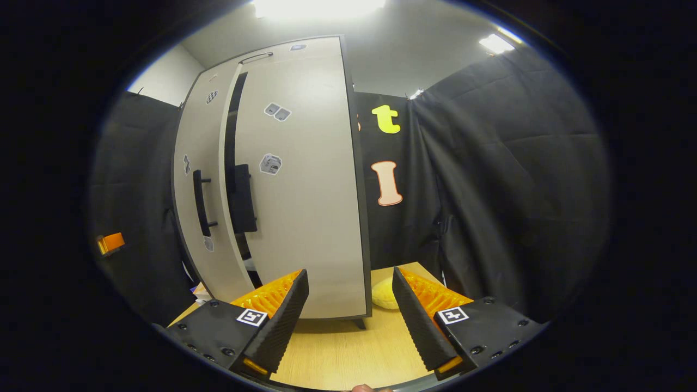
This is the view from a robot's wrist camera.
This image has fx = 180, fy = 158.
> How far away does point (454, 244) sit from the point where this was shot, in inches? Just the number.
32.0
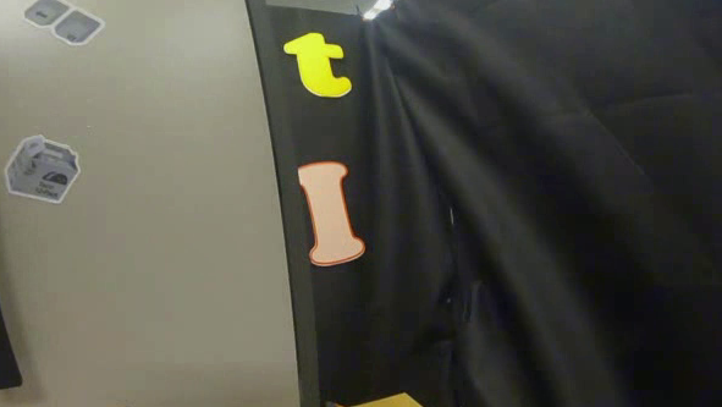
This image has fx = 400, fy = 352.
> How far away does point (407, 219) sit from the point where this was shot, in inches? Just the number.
41.8
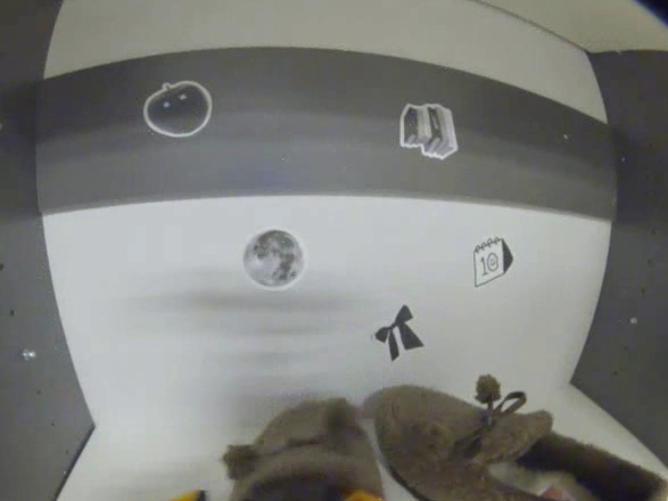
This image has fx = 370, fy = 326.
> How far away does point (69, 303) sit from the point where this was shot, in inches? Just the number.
7.8
